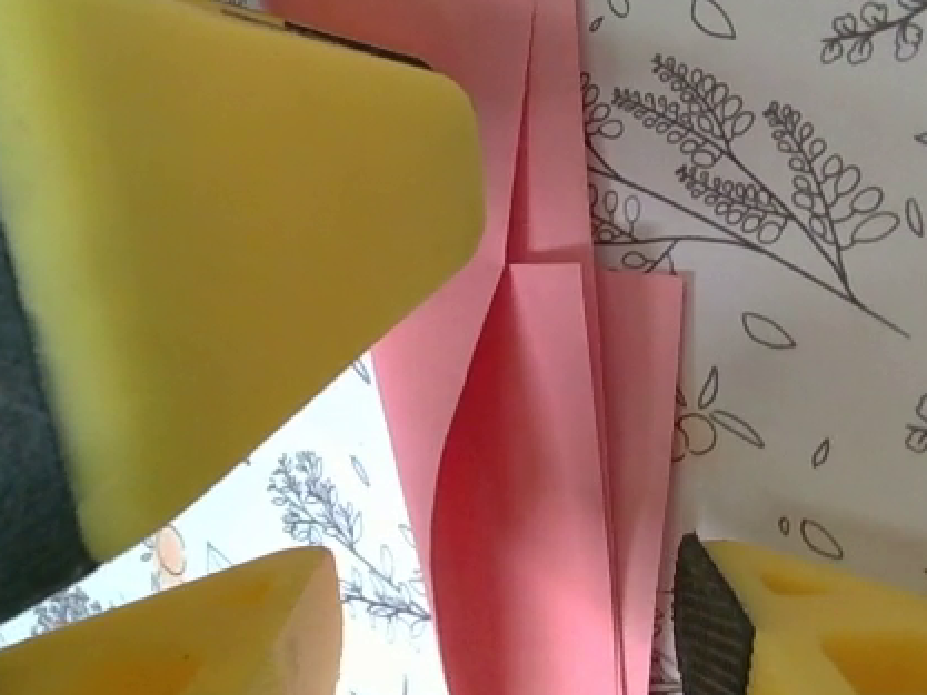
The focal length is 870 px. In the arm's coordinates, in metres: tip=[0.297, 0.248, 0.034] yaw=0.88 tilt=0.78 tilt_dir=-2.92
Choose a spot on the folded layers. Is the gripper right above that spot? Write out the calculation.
Folded layers: at (541, 498)
Spot straight below the gripper: (610, 534)
Error right in the picture ≈ -0.010 m
Error up in the picture ≈ 0.004 m
Picture right, in the arm's axes = (cos(yaw), sin(yaw)) = (cos(0.88), sin(0.88)) = (0.637, 0.771)
Picture up, in the arm's axes = (-sin(yaw), cos(yaw)) = (-0.771, 0.637)
Move = error right * picture right + error up * picture up = -0.010 * (0.637, 0.771) + 0.004 * (-0.771, 0.637) = (-0.009, -0.005) m
Target = tip + move = (0.297, 0.248) + (-0.009, -0.005) = (0.288, 0.243) m
Distance to move = sqrt((-0.009)^2 + (-0.005)^2) = 0.010 m
Lined up (within 0.02 m)? 0.010 < 0.02, so yes
